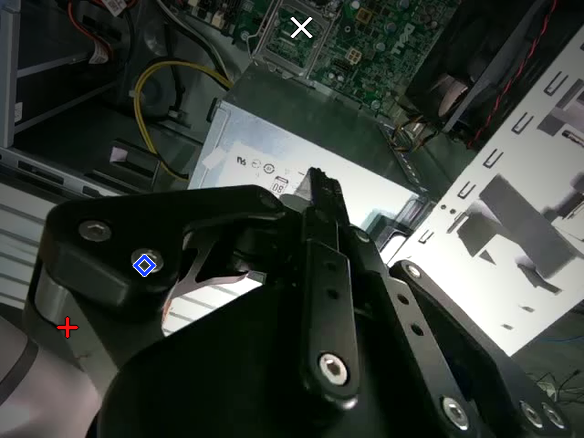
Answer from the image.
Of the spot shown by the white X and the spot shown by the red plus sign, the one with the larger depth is the spot shown by the white X.
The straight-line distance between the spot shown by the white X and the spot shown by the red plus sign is 300 millimeters.
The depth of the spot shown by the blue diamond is 73 millimeters.
